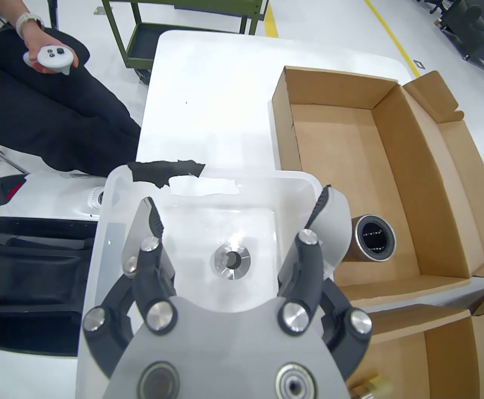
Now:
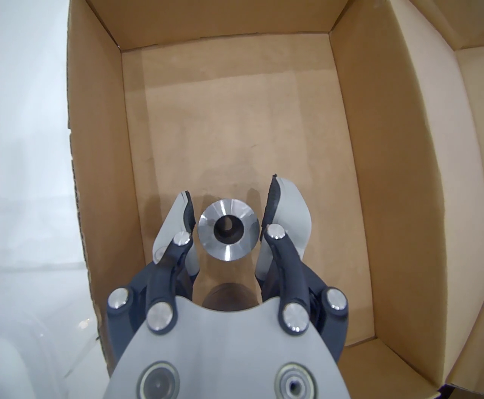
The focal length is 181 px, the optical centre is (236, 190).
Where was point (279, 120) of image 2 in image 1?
[352, 145]
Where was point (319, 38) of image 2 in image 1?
[367, 111]
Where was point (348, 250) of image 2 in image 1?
[395, 216]
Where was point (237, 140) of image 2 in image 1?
[332, 152]
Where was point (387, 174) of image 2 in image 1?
[411, 172]
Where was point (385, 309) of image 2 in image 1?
[422, 250]
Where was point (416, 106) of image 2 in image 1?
[421, 139]
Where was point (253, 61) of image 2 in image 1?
[337, 117]
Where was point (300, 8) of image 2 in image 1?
[362, 98]
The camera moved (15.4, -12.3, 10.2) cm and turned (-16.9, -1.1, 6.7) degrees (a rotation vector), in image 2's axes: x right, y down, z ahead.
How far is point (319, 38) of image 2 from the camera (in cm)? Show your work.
Match in image 1: (367, 111)
Lens distortion: too large to triangulate
Estimated depth ≈ 16.6 cm
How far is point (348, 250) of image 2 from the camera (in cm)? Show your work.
Match in image 1: (395, 216)
Lens distortion: too large to triangulate
Estimated depth ≈ 16.0 cm
